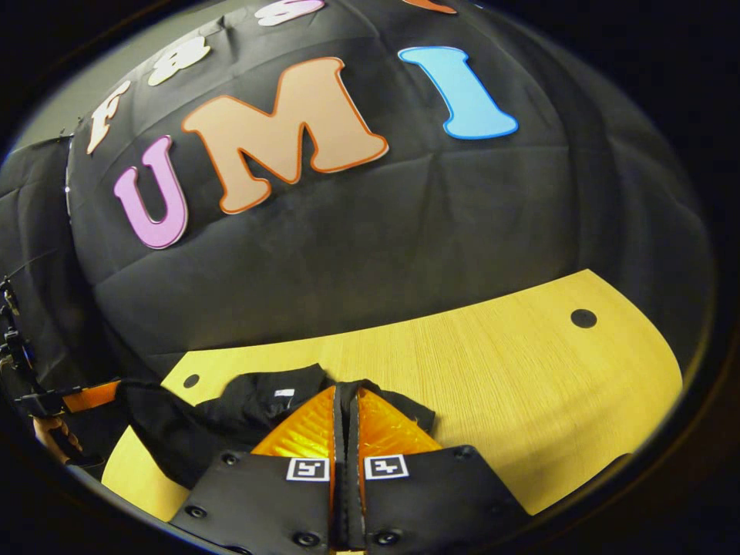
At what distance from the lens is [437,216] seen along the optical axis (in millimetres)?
440

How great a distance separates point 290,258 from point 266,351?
0.809 feet

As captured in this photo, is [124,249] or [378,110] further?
[124,249]

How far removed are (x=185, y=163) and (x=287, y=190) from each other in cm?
26.3

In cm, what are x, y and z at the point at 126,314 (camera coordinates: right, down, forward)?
(-81.8, 11.4, 55.3)

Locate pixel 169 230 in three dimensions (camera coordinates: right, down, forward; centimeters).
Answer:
(-46.6, -14.5, 45.6)

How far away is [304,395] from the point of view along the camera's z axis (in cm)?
33.7

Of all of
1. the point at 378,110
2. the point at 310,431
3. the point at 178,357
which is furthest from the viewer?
the point at 178,357

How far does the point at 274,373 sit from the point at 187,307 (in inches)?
13.96

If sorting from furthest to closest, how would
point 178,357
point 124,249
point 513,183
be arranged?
point 178,357 > point 124,249 > point 513,183

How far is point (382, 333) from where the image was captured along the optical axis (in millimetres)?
477

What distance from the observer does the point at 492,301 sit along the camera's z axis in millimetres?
474

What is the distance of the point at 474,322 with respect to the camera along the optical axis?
0.43 metres

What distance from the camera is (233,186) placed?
1.366 ft

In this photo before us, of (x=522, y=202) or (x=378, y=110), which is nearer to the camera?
(x=378, y=110)

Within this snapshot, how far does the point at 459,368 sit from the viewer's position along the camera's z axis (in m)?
0.34

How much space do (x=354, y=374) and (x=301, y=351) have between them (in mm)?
154

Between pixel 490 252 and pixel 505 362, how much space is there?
24.3cm

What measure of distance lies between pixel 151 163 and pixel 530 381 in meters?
0.88

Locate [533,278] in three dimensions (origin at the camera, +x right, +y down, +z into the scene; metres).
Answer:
(0.359, -0.008, 0.472)

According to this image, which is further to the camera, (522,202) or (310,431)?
(522,202)

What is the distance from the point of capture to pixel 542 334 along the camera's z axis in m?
0.34

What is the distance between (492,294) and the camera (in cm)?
49.1
